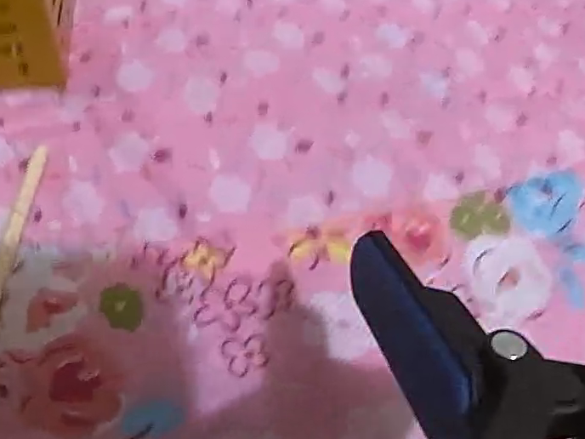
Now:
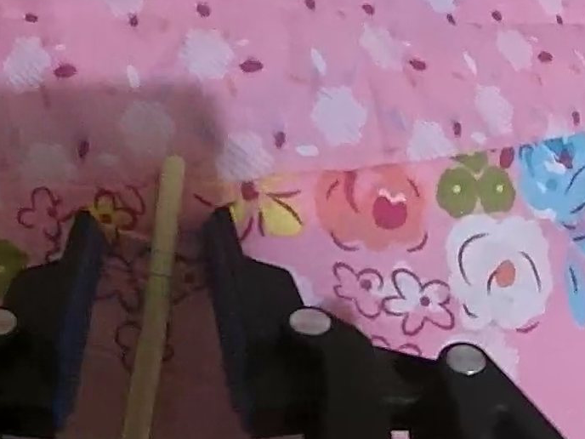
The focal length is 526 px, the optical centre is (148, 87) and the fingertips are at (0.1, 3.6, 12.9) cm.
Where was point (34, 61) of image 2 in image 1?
[135, 149]
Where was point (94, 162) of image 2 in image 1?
[192, 221]
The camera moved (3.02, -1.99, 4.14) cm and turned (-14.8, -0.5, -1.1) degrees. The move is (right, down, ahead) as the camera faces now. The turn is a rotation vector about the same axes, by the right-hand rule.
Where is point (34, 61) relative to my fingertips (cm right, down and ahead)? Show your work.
Same point in image 1: (135, 149)
Lens distortion: small
With the camera's turn undone = (135, 149) rotated by (14.8, 0.5, 1.1) degrees = (140, 12)
Disparity in x = 140 - 34 = 106 px
Pixels from centre = 140 - 148 = -8 px
Depth = (focal length * move right - pixels from centre * move ahead) / disparity = (526 * 3.02 - (-8) * 4.14) / 106 = (1588.52 - (-33.12)) / 106 = 1621.64 / 106 = 15.3 cm
Right of the camera = (x - centre x) * depth / focal length = (34 - 148) * 15.3 / 526 = -3.3 cm
Down from the camera = (y - centre y) * depth / focal length = (61 - 87) * 15.3 / 526 = -0.8 cm
From the fingertips = (right, down, depth) - fingertips = (-3.3, -0.8, 15.3) - (0.1, 3.6, 12.9) = (-3.4, -4.4, 2.4) cm
If I closed now, would that point be between the fingertips? no
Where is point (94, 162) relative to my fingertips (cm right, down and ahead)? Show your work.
Same point in image 1: (192, 221)
Lens distortion: small
With the camera's turn undone = (192, 221) rotated by (14.8, 0.5, 1.1) degrees = (194, 83)
Disparity in x = 194 - 94 = 100 px
Pixels from centre = 194 - 148 = 46 px
Depth = (focal length * move right - pixels from centre * move ahead) / disparity = (526 * 3.02 - 46 * 4.14) / 100 = (1588.52 - 190.44) / 100 = 1398.08 / 100 = 14.0 cm
Right of the camera = (x - centre x) * depth / focal length = (94 - 148) * 14.0 / 526 = -1.4 cm
Down from the camera = (y - centre y) * depth / focal length = (162 - 87) * 14.0 / 526 = 2.0 cm
From the fingertips = (right, down, depth) - fingertips = (-1.4, 2.0, 14.0) - (0.1, 3.6, 12.9) = (-1.5, -1.6, 1.1) cm
If I closed now, would that point be between the fingertips? maybe
